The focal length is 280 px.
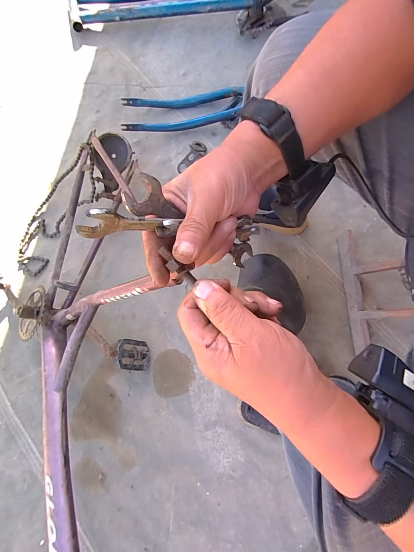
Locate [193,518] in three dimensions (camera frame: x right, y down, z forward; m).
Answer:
(-0.030, 0.525, 0.613)

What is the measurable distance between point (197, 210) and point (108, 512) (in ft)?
2.39

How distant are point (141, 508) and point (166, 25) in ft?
4.51

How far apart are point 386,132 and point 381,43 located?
4.61 inches

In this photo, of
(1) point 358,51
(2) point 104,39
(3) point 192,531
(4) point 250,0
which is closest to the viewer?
(1) point 358,51

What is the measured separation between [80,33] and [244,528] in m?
1.49

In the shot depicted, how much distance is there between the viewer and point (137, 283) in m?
0.48

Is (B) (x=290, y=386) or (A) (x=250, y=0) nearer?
(B) (x=290, y=386)

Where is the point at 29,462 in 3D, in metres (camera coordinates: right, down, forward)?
(-0.408, 0.426, 0.637)

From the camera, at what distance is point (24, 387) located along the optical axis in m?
0.68

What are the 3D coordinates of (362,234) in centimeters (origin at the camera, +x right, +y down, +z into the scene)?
(40.5, -11.0, 72.6)

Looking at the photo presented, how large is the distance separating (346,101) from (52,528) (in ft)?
2.19

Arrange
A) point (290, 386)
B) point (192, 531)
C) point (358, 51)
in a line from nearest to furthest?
point (290, 386) < point (358, 51) < point (192, 531)

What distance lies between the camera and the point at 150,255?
0.705ft

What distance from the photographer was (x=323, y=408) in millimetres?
194

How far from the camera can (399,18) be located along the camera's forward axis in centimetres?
21.1

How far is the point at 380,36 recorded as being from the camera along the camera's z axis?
0.704ft

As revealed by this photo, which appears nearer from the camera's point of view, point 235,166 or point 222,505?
point 235,166

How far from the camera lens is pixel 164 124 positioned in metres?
0.82

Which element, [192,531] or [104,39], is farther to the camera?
[104,39]

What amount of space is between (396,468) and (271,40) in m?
0.41

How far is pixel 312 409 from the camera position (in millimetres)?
192

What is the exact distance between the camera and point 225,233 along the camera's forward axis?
242 mm
